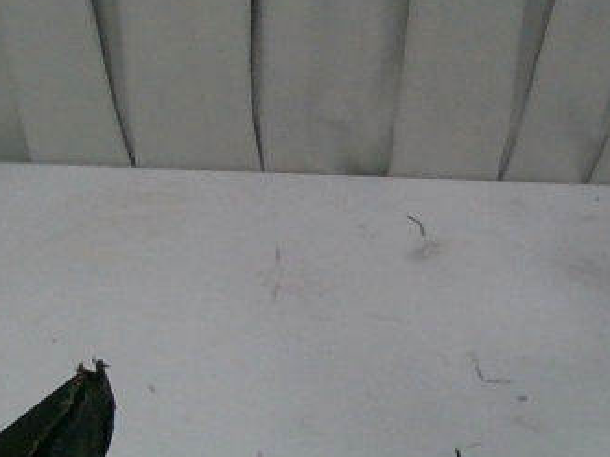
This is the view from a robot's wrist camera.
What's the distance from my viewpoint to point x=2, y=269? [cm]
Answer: 55.3 cm
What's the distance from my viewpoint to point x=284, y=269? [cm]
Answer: 56.1 cm
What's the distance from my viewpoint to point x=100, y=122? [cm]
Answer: 65.0 cm
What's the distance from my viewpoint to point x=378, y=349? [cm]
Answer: 48.8 cm
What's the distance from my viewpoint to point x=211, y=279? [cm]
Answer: 55.0 cm
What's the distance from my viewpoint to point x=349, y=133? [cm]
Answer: 66.0 cm
